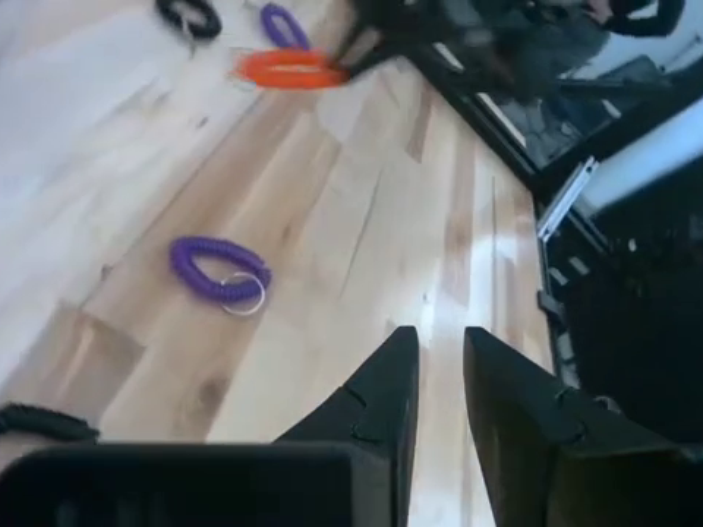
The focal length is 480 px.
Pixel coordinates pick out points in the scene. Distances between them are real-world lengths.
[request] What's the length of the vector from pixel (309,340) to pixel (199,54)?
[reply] Approximately 9.2 inches.
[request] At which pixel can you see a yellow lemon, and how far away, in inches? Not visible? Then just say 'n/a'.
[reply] n/a
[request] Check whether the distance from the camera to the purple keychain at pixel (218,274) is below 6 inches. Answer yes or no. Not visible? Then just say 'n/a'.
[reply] No
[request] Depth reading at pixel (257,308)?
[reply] 11.2 inches from the camera.
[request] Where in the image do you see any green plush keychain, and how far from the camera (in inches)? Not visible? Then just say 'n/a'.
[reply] n/a
